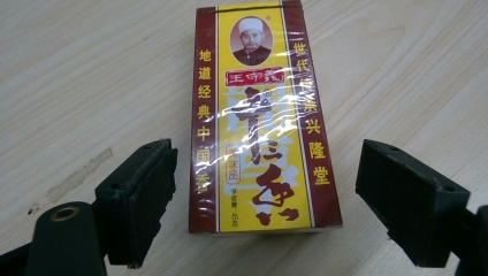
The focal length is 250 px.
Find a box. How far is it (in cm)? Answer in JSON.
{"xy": [262, 183], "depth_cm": 10.4}
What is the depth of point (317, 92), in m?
0.118
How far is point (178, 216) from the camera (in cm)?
12.5
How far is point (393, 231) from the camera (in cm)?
7.8
